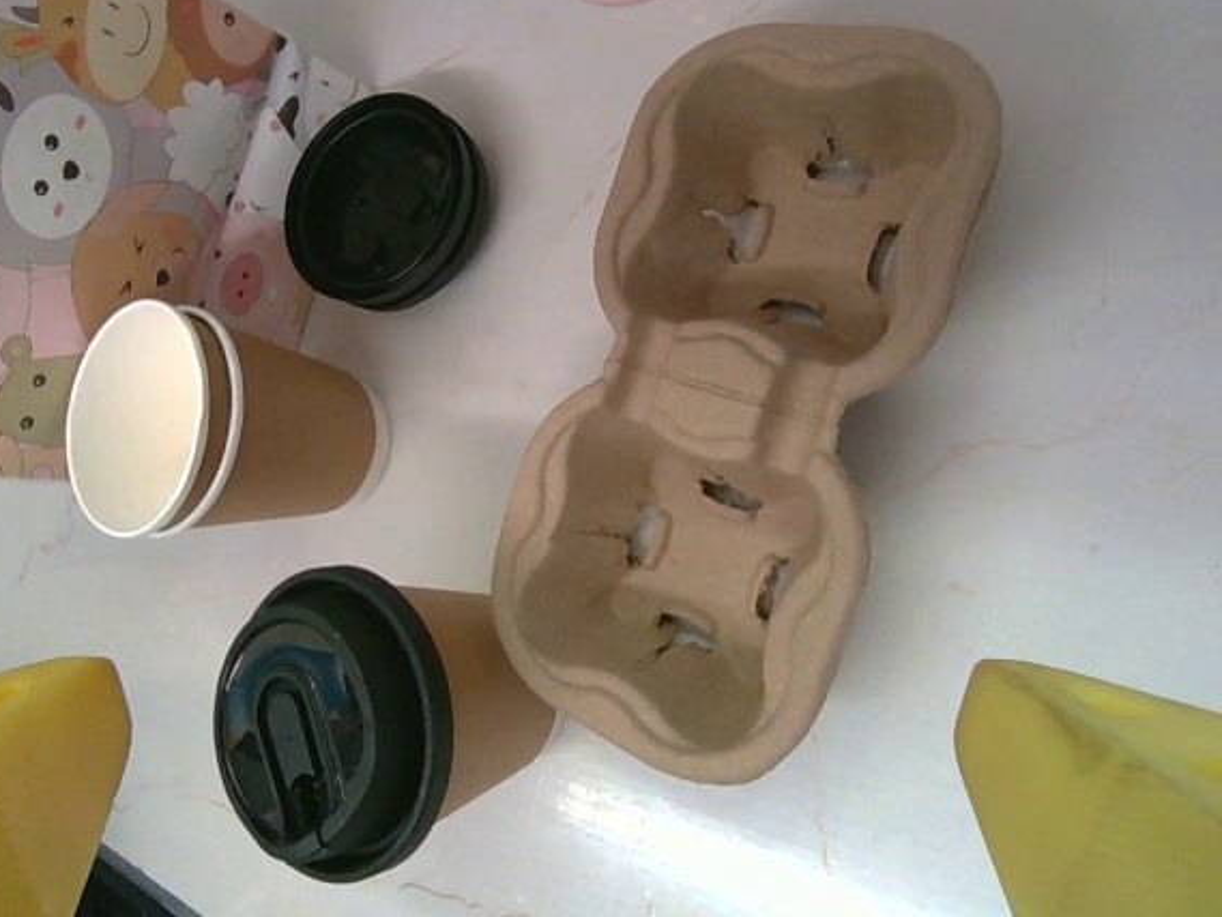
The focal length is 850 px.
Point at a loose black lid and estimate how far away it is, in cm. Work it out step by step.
Pixel: (385, 202)
Opposite edges: (307, 283), (460, 130)
Size in pixels = sqrt((460 - 307)^2 + (283 - 130)^2) = 216 px
Physical size ≈ 9.0 cm
Distance from the camera = focal length * physical size / size in pixels = 850 * 9.0 / 216 = 35.4 cm
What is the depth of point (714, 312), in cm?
28.1
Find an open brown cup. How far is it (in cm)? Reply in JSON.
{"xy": [213, 424], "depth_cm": 28.7}
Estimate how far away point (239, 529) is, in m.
0.43
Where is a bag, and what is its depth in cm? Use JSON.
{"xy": [20, 144], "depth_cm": 28.8}
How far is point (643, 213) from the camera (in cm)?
26.0
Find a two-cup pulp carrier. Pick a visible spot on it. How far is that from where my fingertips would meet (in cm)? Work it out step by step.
Where the fingertips would meet: pixel (542, 703), depth ≈ 9.4 cm
Two-cup pulp carrier: pixel (739, 402), depth ≈ 23.2 cm
Ahead = object depth - fingertip depth = 23.2 - 9.4 = 13.8 cm
Right of the fingertips ≈ 5.6 cm
Down from the fingertips ≈ -3.3 cm
Distance = sqrt(ahead^2 + right^2 + down^2) = sqrt(13.8^2 + 5.6^2 + (-3.3)^2) = 15.3 cm
